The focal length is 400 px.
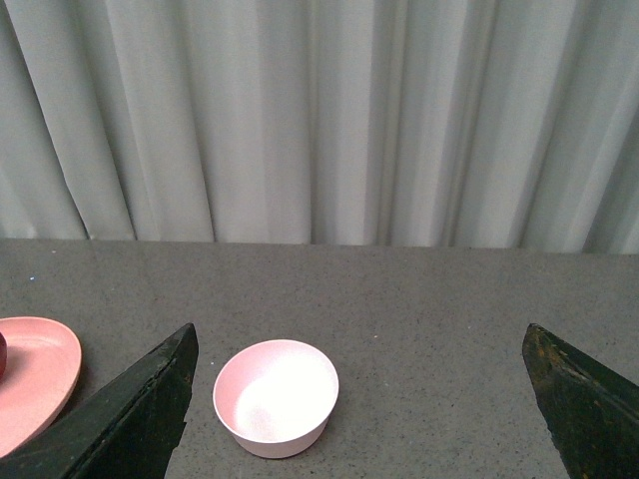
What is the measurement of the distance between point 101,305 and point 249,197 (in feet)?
0.901

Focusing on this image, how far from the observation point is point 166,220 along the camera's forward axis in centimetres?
68.1

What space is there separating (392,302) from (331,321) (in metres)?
0.097

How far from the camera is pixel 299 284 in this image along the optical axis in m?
0.599

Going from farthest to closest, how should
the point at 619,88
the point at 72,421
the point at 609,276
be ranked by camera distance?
the point at 609,276, the point at 619,88, the point at 72,421

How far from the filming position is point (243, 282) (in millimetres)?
603

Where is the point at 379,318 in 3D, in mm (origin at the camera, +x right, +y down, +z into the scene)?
(81, 100, 536)

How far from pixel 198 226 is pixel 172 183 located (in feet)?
0.292

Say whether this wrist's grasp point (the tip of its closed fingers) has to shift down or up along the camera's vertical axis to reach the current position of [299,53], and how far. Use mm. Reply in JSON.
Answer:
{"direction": "up", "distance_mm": 291}

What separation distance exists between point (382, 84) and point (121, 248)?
1.679 feet

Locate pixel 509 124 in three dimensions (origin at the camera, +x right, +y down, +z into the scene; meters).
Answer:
(0.294, -0.187, 0.613)

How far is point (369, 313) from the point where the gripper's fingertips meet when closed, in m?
0.453

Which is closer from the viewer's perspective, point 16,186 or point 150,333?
point 150,333

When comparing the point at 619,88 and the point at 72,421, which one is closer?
the point at 72,421

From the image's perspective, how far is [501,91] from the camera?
602 millimetres

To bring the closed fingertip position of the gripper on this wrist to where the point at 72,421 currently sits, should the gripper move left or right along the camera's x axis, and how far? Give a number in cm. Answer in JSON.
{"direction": "left", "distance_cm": 5.0}

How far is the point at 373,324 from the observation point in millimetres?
526

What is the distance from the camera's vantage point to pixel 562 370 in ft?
0.275

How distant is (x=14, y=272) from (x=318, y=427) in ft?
1.856

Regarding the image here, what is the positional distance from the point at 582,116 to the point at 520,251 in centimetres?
23.3

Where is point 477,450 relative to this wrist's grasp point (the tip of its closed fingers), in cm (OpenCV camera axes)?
(14.1, 17.3, 27.3)

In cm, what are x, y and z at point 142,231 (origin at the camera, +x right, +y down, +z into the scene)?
(-31.9, -2.4, 71.2)

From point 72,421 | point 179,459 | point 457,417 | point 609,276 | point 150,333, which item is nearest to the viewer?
point 72,421

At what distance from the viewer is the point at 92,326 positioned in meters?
0.520

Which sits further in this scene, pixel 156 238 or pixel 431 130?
pixel 156 238

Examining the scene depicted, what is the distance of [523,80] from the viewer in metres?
0.576

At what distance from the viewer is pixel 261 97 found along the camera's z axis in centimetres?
57.1
